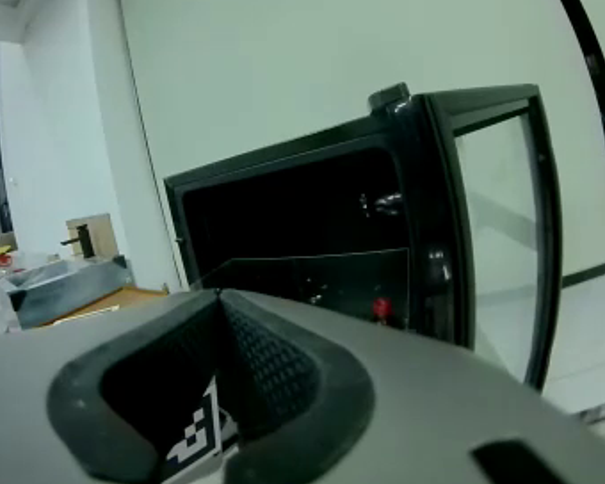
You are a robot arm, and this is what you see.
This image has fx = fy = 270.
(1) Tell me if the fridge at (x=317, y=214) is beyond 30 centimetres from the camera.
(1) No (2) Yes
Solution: 2
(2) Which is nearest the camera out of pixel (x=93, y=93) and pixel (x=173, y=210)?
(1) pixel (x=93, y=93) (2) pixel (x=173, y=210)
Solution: 2
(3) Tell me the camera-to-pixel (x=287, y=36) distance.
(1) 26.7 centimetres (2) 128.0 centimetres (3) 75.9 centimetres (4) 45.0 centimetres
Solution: 3
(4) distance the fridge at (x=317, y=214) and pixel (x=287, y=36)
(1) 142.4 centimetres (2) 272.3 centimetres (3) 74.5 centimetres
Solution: 3
